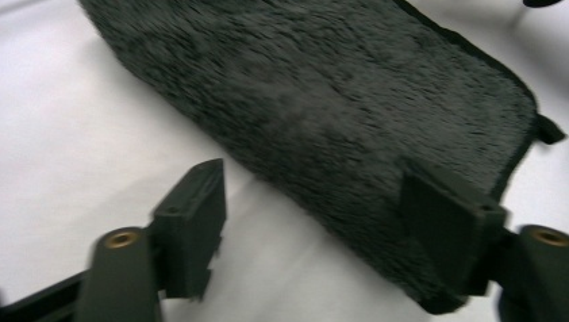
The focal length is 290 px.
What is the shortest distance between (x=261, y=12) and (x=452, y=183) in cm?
11.8

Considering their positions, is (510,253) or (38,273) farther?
(38,273)

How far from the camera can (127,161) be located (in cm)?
12.2

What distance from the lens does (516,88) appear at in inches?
7.33

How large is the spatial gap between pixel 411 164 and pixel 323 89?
0.06 m

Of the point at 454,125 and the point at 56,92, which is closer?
the point at 56,92

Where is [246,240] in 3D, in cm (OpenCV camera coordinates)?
(-1.5, 3.2, 11.8)

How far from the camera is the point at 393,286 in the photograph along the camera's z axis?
122 mm

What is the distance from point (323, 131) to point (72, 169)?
0.10 m

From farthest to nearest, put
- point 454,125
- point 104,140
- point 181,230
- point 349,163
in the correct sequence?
point 454,125 > point 104,140 > point 349,163 > point 181,230

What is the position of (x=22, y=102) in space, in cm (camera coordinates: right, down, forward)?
(-11.3, -2.5, 12.4)

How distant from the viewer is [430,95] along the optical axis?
16.6cm

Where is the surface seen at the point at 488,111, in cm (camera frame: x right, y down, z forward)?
(12.0, -2.9, 17.1)

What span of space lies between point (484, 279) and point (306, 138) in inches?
2.44

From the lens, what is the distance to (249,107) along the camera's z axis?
0.10 meters

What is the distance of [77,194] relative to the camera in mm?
113

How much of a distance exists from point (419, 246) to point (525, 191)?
11.3 cm

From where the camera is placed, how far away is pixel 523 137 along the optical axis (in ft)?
0.56

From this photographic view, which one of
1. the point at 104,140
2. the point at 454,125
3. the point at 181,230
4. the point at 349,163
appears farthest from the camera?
the point at 454,125

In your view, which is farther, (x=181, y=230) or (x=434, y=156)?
(x=434, y=156)

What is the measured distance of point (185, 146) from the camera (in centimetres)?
13.1

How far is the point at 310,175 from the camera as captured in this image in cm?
9.9

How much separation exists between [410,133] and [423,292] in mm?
74
